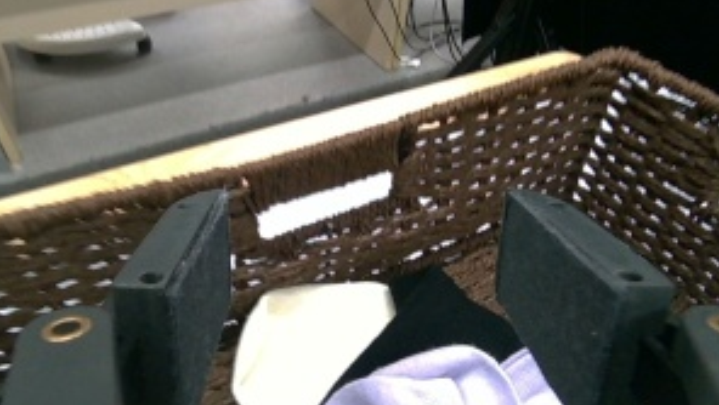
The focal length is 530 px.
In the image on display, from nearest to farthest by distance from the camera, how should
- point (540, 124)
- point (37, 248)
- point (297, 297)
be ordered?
1. point (37, 248)
2. point (297, 297)
3. point (540, 124)

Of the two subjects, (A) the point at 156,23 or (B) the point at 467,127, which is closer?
(B) the point at 467,127

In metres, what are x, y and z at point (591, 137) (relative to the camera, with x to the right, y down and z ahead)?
(0.144, -0.041, 0.344)

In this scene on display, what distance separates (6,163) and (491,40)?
1.37 meters

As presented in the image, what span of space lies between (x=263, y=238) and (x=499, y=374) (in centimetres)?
12.4

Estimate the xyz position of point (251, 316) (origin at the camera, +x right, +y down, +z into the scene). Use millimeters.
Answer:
(-56, 59, 267)

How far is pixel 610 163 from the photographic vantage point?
1.115 feet

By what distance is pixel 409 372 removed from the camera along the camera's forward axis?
0.23 metres

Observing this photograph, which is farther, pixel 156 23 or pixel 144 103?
pixel 156 23

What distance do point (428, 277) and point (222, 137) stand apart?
131.3 cm

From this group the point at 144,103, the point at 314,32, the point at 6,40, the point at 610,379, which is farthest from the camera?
the point at 314,32

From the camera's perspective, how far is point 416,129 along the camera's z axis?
0.27 metres

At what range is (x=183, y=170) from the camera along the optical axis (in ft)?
1.37

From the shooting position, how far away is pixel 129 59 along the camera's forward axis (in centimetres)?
179.5

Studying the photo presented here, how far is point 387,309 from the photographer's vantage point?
29.0cm

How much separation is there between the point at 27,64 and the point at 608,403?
2.11m

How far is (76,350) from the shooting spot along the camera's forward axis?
0.193ft

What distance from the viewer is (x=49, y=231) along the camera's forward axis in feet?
0.66

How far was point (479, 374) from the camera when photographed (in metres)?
0.23

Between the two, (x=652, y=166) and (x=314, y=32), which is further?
(x=314, y=32)

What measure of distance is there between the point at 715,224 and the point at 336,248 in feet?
0.66

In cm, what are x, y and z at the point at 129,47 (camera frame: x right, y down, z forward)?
(-83.9, -56.8, 184.9)

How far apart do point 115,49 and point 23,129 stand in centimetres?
51.4
